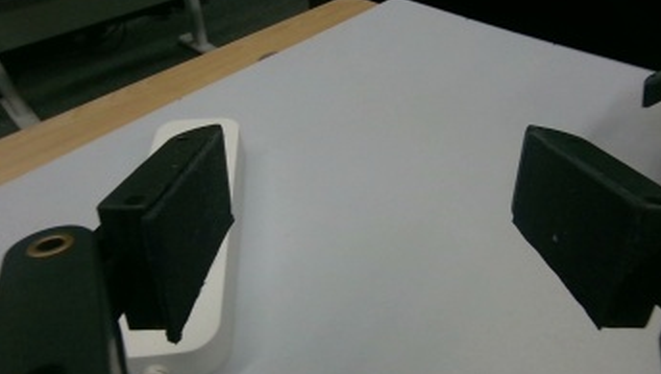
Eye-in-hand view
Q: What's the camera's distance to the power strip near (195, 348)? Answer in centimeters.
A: Its depth is about 21.8 centimeters.
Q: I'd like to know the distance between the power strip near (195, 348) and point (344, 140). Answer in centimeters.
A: Looks like 22.5 centimeters.
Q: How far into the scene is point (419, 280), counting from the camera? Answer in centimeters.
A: Depth: 27.9 centimeters.
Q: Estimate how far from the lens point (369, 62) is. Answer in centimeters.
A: The camera is 49.4 centimeters from point (369, 62).
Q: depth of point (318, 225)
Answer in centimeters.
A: I'd say 31.4 centimeters.
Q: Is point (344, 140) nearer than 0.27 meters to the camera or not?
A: No
